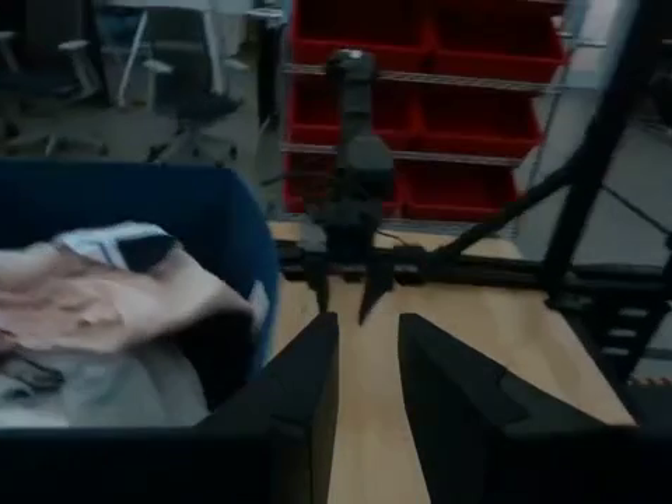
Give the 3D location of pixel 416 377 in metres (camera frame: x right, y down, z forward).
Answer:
(0.016, 0.025, 0.090)

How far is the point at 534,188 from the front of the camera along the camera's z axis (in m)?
0.708

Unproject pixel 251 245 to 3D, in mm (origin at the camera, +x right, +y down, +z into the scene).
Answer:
(-73, -5, 392)

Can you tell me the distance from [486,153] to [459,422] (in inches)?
83.69

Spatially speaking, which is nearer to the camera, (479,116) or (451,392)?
(451,392)

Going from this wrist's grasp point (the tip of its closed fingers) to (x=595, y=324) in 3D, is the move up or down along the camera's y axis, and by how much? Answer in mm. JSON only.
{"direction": "down", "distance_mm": 108}

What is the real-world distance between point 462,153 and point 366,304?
1.658m

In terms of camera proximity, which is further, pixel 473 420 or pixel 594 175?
pixel 594 175

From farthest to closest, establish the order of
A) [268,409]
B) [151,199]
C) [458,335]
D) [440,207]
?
[440,207], [458,335], [151,199], [268,409]

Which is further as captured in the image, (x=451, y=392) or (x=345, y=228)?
(x=345, y=228)

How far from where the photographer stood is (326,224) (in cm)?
53.7

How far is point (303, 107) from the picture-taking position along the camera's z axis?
194.7cm

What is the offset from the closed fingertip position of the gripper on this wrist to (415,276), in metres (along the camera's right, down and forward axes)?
(0.125, 0.021, 0.660)

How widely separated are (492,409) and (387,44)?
2.027 metres

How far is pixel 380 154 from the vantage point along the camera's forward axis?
550 mm

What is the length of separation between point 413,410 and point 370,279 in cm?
44.7

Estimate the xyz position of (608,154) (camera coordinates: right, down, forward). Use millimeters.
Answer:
(397, -142, 664)

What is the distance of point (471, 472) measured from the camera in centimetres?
6.6

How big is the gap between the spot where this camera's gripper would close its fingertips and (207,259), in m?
0.397

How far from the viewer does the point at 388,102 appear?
201.7 centimetres

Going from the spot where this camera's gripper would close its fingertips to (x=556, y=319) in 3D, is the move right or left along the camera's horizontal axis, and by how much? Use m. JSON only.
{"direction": "right", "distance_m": 0.334}

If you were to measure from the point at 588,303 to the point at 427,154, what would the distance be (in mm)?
1323

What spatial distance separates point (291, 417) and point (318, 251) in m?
0.502

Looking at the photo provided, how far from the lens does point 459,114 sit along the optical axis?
2.084m

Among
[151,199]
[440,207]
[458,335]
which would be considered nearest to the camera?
[151,199]

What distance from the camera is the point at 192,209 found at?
46.5cm

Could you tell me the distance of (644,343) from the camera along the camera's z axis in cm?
82.5
